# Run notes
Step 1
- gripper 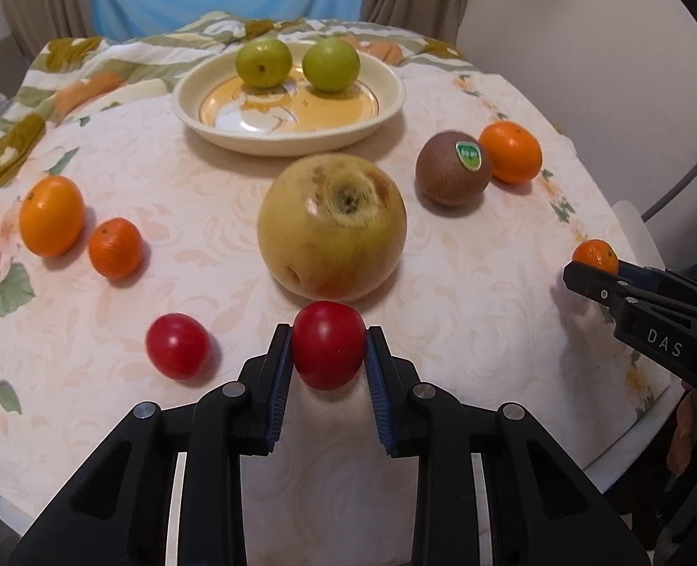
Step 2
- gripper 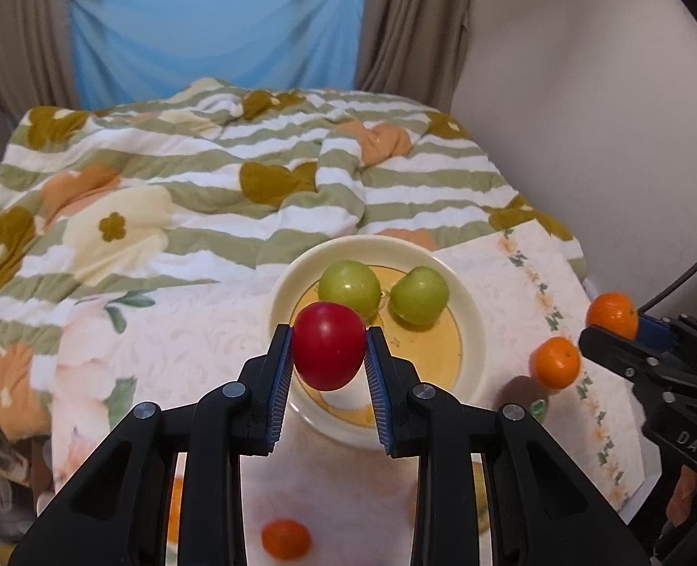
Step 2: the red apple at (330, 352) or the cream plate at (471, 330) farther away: The cream plate
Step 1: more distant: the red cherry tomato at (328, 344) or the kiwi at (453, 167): The kiwi
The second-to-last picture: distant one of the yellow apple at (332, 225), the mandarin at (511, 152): The mandarin
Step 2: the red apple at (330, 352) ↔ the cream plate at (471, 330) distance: 20.9 centimetres
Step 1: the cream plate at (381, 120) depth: 18.3 centimetres
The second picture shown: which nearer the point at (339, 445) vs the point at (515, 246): The point at (339, 445)
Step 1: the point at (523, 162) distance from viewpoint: 19.5 centimetres
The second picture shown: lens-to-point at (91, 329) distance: 22.1 centimetres
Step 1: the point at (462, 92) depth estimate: 30.1 centimetres
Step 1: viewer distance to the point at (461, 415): 6.7 centimetres
